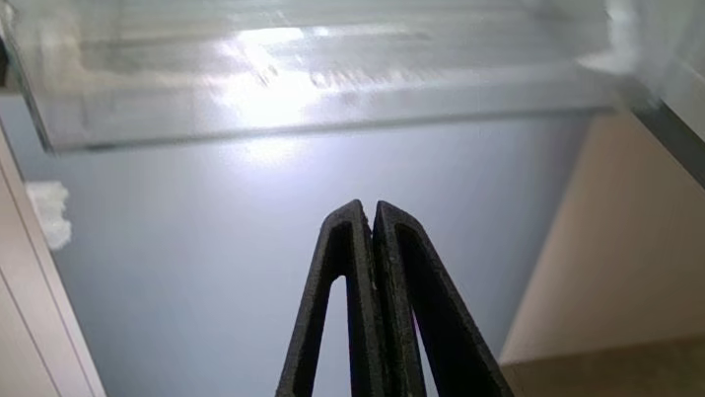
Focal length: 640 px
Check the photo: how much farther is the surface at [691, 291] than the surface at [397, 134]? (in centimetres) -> 48.4 centimeters.
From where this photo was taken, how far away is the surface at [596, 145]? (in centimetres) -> 88.7 centimeters.
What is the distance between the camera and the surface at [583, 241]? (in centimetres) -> 101.6 centimeters.
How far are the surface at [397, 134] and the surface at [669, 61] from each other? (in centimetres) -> 26.6 centimeters.
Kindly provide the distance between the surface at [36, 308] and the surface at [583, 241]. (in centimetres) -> 81.3 centimeters.
